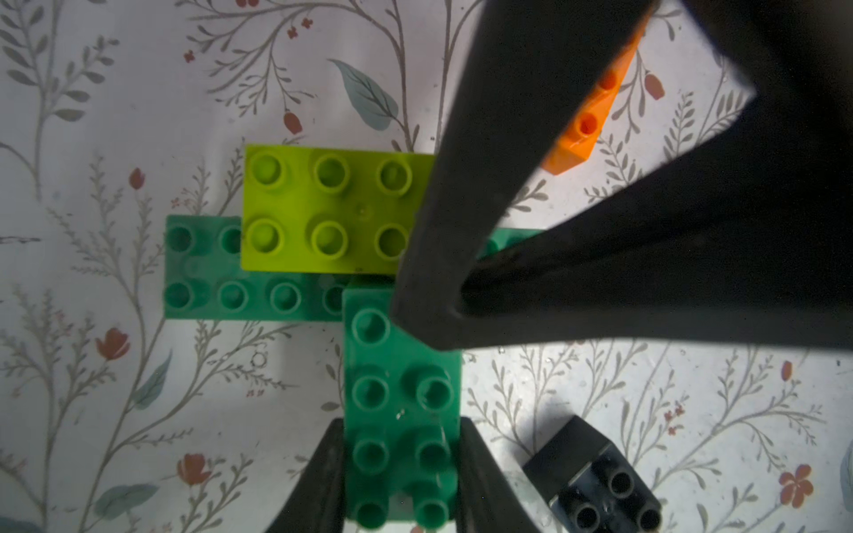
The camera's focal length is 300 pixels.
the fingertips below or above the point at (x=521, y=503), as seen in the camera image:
above
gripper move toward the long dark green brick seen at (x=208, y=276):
left: 2.5in, then up: 1.6in, then forward: 0.8in
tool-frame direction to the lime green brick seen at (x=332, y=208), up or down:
up
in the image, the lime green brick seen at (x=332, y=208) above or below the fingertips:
above
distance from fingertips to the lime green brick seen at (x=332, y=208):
2.7in
